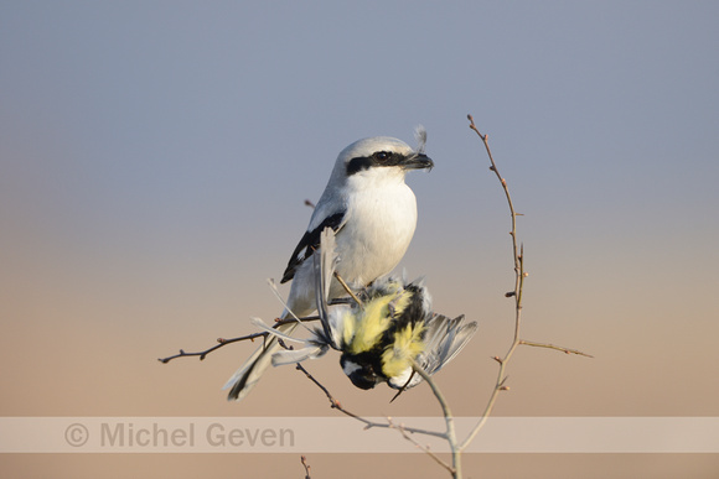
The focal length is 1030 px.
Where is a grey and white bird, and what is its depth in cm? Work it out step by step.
Location: (356, 227)
Edges: (237, 400), (420, 128)
Size in pixels = √((420 − 237)² + (400 − 128)²) = 328 px
Real size ≈ 22.5 cm
Distance = focal length × real size ÷ size in pixels = 1030 × 22.5 ÷ 328 = 70.7 cm
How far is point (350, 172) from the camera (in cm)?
72.6
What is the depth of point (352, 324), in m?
0.49
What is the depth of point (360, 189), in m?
0.71
